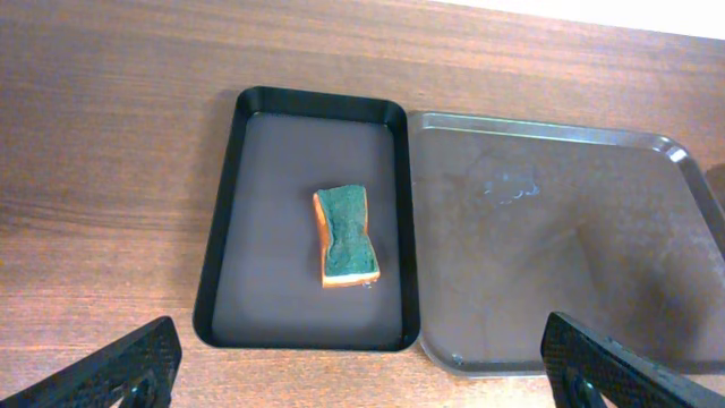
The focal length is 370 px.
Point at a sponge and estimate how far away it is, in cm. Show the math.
Position in the image: (348, 237)
Opposite edges: (338, 187), (352, 285)
Size in pixels = √((352 − 338)² + (285 − 187)²) = 99 px
Actual size ≈ 9.8 cm
Depth = focal length × actual size ÷ size in pixels = 370 × 9.8 ÷ 99 = 36.6 cm
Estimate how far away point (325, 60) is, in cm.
49.3
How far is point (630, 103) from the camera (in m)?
0.56
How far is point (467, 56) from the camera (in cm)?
54.4
